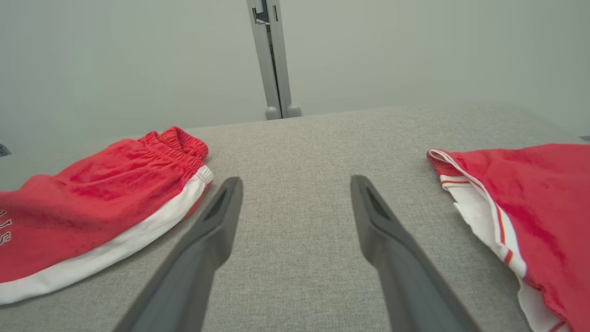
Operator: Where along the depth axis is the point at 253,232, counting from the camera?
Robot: In this image, the depth of the point at 253,232 is roughly 26.7 centimeters.
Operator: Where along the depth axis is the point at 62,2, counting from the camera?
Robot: In this image, the depth of the point at 62,2 is roughly 64.8 centimeters.
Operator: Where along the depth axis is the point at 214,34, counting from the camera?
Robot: In this image, the depth of the point at 214,34 is roughly 70.0 centimeters.
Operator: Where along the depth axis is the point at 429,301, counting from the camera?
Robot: In this image, the depth of the point at 429,301 is roughly 6.2 centimeters.
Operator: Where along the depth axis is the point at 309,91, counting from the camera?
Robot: In this image, the depth of the point at 309,91 is roughly 79.4 centimeters.
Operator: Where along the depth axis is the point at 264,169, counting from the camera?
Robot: In this image, the depth of the point at 264,169 is roughly 34.5 centimeters.
